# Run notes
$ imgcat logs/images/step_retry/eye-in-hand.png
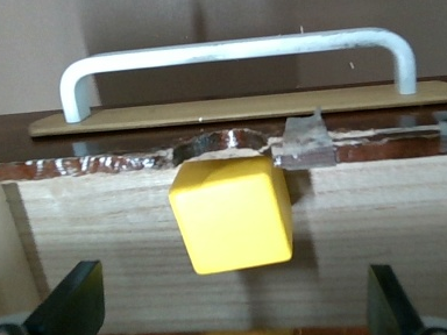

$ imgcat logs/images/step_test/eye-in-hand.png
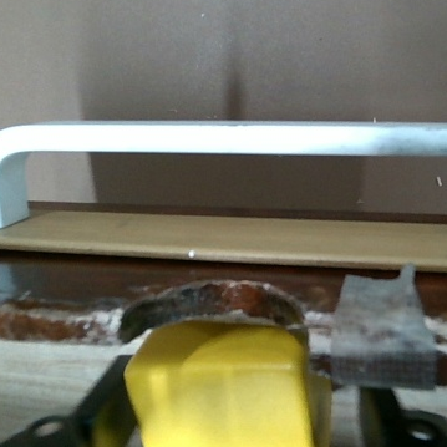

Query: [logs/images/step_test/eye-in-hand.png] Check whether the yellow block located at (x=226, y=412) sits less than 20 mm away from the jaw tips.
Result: Nope
